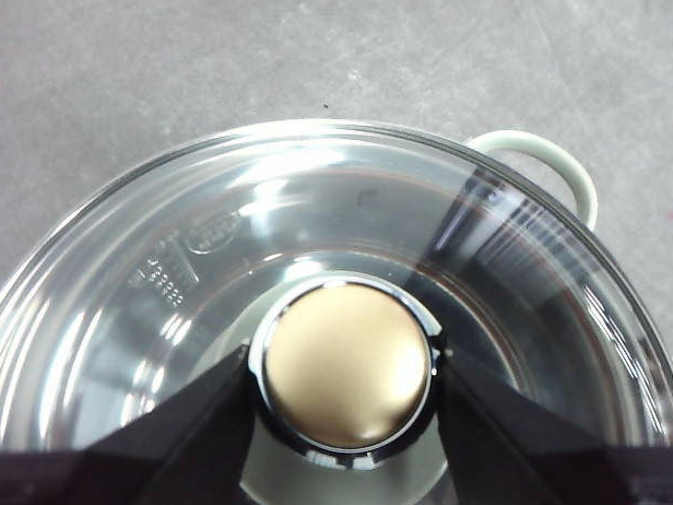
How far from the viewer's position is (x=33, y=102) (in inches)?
15.63

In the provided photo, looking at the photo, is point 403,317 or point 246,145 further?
point 246,145

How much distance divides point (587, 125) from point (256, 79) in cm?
27.3

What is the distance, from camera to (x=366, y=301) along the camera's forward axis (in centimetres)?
11.1

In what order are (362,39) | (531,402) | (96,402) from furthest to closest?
1. (362,39)
2. (96,402)
3. (531,402)

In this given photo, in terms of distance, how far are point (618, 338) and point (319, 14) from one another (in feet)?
1.248

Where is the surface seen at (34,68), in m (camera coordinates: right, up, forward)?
(-0.246, 0.150, 0.411)

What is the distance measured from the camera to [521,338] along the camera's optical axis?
0.648 ft

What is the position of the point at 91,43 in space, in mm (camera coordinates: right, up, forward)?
(-206, 176, 424)

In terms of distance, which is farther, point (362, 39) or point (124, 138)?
point (362, 39)

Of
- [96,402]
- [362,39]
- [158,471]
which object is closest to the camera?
[158,471]

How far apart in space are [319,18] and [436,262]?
323mm

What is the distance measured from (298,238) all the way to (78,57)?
32.9 cm

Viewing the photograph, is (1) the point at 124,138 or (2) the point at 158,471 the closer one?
(2) the point at 158,471

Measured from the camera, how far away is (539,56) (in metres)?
0.432

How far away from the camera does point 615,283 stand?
0.176 metres

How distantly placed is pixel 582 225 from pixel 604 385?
0.058 meters

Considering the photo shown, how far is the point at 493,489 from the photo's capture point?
87 mm

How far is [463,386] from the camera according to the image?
0.101m

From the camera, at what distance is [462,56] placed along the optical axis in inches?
16.92

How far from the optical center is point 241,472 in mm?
110

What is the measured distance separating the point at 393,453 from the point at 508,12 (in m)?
0.461

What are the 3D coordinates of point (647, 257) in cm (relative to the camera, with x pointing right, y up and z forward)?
(22.3, -0.4, 35.5)
